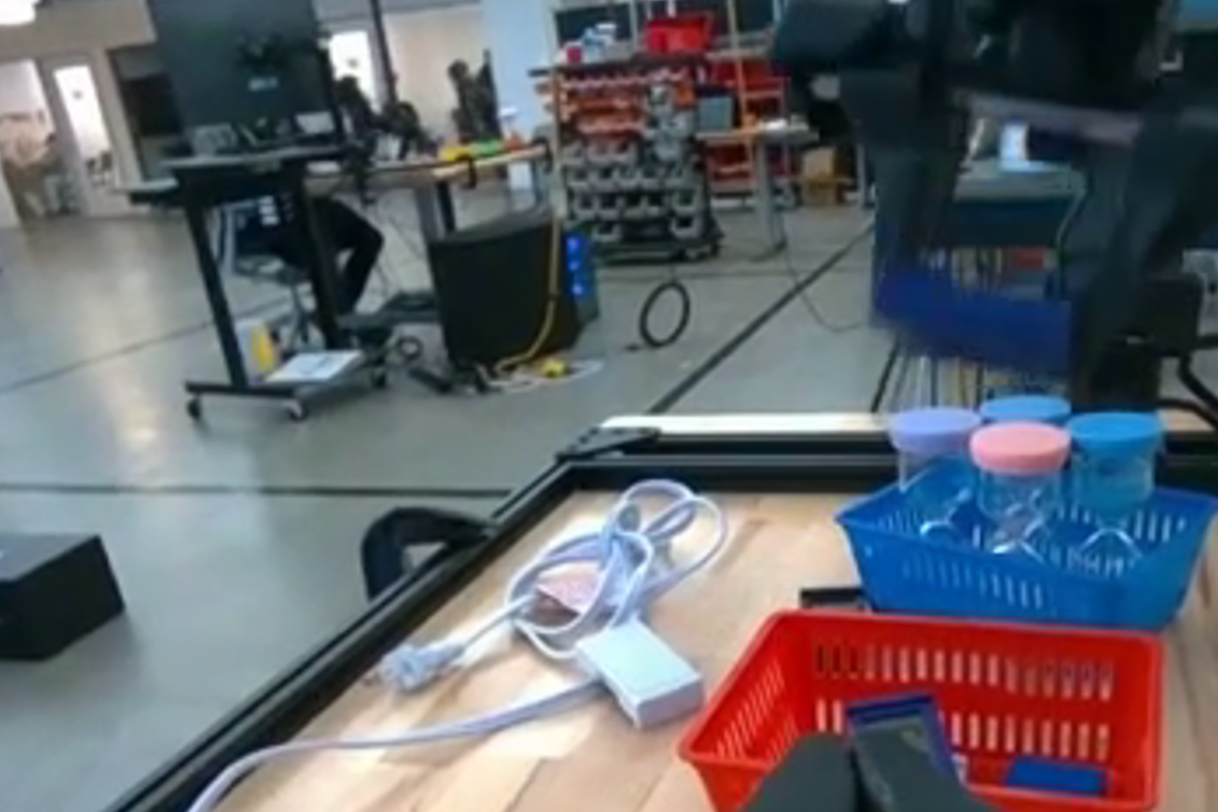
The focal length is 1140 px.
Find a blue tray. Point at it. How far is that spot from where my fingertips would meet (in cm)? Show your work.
Where the fingertips would meet: pixel (850, 775), depth ≈ 11.0 cm
Blue tray: pixel (925, 579), depth ≈ 53.8 cm
Forward = object depth − fingertip depth = 53.8 − 11.0 = 42.8 cm
Right of the fingertips ≈ 7.5 cm
Down from the fingertips ≈ -1.8 cm
Distance = √(forward² + right² + down²) = √(42.8² + 7.5² + (-1.8)²) = 43.5 cm
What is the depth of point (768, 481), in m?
0.773
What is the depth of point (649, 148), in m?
5.312
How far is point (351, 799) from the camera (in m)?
0.475
